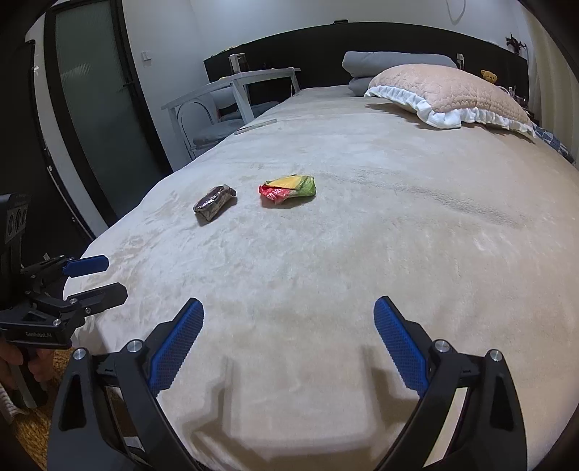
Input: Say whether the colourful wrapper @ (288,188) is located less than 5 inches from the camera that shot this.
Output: No.
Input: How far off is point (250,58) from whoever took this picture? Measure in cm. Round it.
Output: 147 centimeters.
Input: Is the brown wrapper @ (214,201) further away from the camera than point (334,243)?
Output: Yes.
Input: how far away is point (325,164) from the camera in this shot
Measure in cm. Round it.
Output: 33 centimeters.
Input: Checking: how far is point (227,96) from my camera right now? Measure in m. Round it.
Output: 1.58 meters.
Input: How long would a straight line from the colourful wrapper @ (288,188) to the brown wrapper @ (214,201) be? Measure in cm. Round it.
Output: 10 centimeters.
